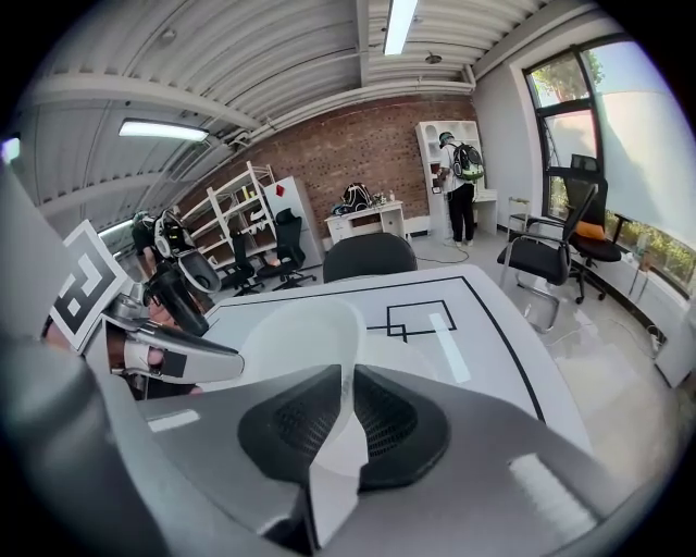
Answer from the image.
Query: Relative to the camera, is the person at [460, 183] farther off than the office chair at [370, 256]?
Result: yes
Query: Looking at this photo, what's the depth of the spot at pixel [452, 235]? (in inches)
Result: 86.3 in
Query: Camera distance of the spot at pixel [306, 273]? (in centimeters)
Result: 266.7 cm
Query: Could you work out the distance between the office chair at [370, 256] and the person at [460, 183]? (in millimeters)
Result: 2011 mm
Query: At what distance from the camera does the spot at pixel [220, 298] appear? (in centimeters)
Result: 283.3 cm
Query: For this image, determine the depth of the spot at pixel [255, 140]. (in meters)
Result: 2.044 m
